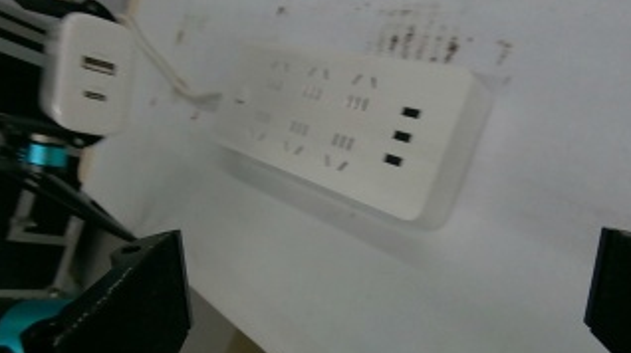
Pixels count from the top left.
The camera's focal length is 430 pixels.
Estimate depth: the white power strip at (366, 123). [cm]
25.9 cm
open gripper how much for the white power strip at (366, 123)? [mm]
83 mm
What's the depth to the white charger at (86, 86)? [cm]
17.6 cm
